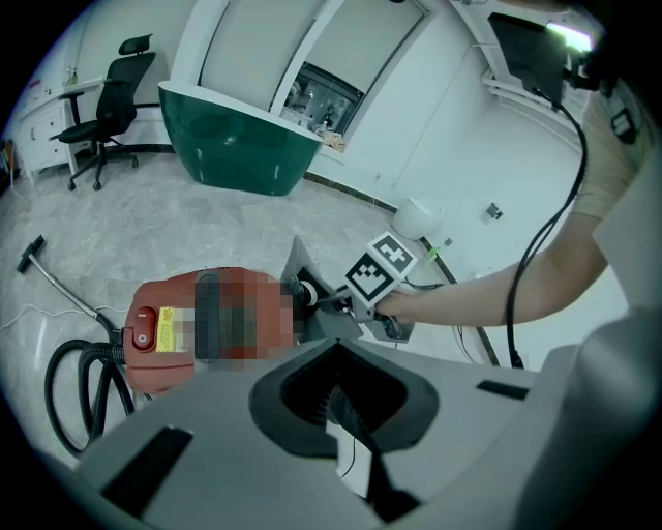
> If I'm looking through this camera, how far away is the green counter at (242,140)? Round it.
approximately 71 cm
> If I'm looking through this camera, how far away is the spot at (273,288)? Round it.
approximately 24 cm
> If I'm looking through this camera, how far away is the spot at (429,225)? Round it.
approximately 184 cm
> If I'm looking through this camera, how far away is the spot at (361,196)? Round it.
approximately 206 cm
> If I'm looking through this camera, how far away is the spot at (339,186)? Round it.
approximately 187 cm
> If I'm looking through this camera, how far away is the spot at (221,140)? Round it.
approximately 66 cm
